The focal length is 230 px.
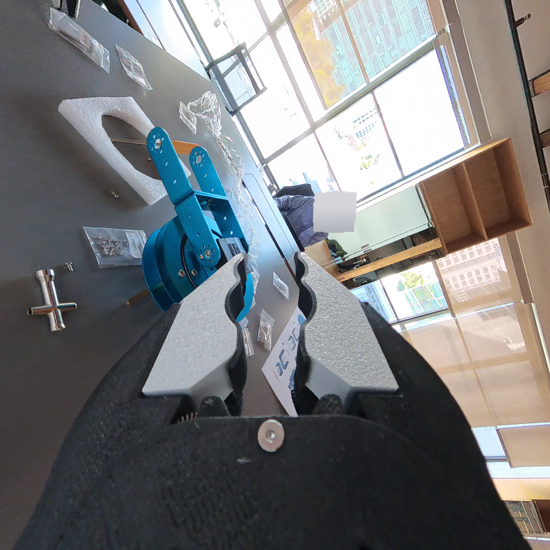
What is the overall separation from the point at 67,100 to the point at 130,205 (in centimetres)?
12.2

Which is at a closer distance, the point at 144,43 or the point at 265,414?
the point at 265,414

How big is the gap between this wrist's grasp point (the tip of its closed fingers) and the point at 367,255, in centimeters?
367.7

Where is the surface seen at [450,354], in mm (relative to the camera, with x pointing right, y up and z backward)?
(2848, -1295, -3746)

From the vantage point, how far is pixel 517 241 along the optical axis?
2.794m

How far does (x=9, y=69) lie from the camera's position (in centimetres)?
20.8

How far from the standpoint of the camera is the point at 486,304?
10.781 ft

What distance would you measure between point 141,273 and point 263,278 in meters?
0.260

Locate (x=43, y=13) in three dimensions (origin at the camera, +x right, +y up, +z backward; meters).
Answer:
(-0.261, 0.296, -0.261)

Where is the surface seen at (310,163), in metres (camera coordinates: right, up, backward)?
(0.517, 1.635, -3.373)

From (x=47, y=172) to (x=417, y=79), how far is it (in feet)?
12.483

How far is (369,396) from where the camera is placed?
62 mm

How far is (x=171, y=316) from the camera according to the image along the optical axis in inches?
3.43

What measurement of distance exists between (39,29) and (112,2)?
1689 millimetres

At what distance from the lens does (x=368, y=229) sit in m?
3.393

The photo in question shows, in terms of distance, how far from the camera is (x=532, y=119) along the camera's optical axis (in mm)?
2065

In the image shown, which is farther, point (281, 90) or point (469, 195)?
point (281, 90)

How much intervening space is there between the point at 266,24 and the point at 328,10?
2.448 feet

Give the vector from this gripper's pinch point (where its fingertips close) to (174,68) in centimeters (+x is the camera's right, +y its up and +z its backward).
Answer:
(-21.1, 42.2, -33.2)

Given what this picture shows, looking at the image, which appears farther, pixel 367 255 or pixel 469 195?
pixel 367 255

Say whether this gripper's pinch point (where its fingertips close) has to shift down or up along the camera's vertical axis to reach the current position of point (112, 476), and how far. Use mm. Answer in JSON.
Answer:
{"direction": "down", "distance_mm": 52}

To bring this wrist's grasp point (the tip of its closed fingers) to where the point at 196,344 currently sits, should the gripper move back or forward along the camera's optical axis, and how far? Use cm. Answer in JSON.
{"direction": "back", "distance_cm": 7.7}

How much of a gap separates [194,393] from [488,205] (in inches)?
148.30

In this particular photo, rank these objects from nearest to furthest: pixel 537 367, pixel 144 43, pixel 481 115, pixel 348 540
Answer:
pixel 348 540
pixel 144 43
pixel 481 115
pixel 537 367

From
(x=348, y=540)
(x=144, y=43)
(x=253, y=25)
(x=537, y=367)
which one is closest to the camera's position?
(x=348, y=540)

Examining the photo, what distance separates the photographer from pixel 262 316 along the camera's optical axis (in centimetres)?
41.6

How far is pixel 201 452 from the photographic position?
1.87 inches
